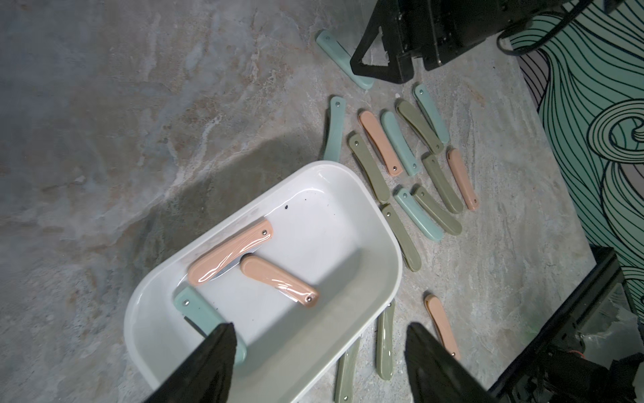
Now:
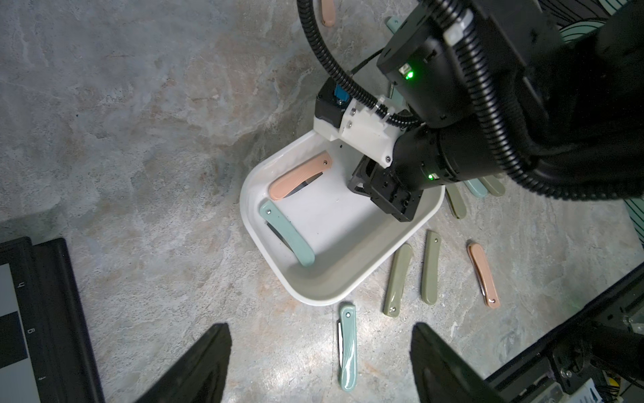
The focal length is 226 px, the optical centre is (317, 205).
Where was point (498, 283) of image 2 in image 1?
[457, 330]
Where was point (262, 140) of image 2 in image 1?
[158, 227]
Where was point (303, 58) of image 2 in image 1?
[206, 103]
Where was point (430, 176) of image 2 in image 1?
moved
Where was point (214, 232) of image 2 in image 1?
[101, 368]
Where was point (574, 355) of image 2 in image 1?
[532, 386]
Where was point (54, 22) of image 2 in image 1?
out of view
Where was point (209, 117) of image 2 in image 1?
[73, 211]
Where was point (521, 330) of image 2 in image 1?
[482, 373]
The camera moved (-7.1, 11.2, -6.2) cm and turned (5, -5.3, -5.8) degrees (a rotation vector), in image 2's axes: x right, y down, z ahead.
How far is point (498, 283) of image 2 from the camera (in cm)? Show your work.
Match in image 1: (457, 330)
Lens distortion: small, but non-square pixels can throw off triangulation
Estimated depth ≈ 36.9 cm
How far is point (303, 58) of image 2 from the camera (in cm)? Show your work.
Match in image 1: (206, 103)
Lens distortion: small, but non-square pixels can throw off triangulation
Estimated depth ≈ 34.6 cm
